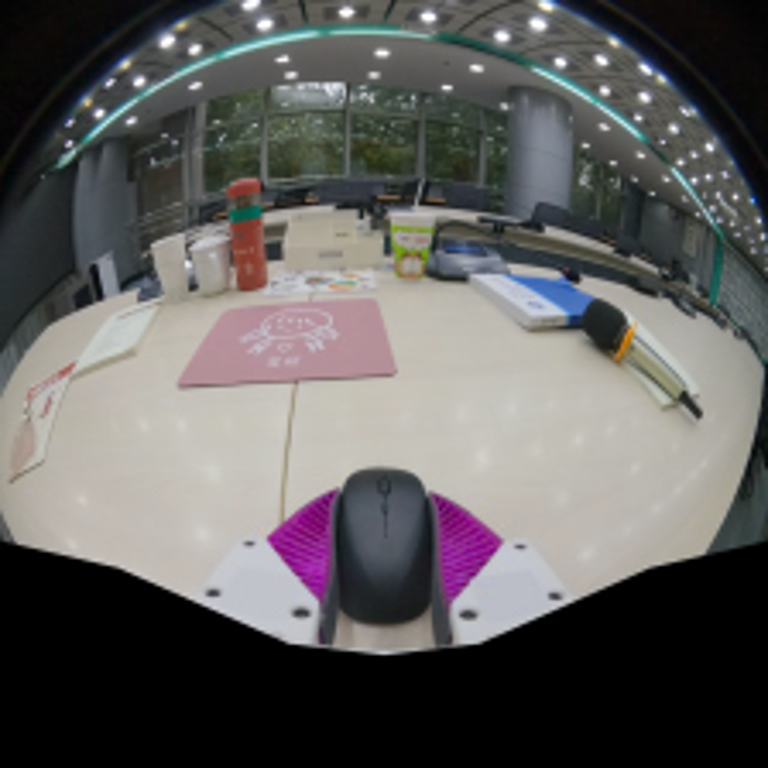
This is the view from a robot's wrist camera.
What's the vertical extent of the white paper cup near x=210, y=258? 11.2 centimetres
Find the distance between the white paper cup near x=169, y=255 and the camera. 43.3 centimetres
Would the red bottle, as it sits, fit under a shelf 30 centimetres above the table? yes
